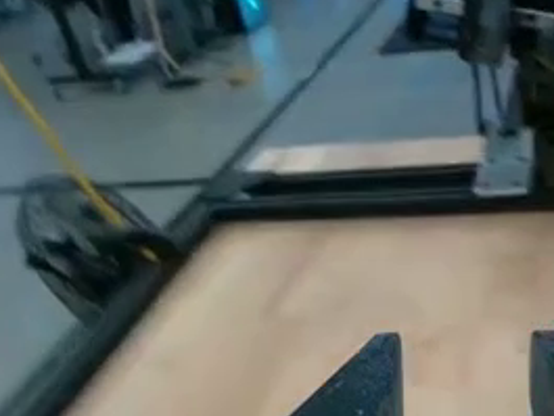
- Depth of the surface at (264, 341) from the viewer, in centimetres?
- About 56cm.
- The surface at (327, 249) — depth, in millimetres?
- About 659mm.
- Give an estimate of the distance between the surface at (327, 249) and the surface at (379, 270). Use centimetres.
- About 7cm.
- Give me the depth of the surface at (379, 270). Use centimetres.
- About 60cm.
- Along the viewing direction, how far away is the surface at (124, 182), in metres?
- About 3.42m.
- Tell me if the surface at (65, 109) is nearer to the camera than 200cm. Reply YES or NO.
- NO.
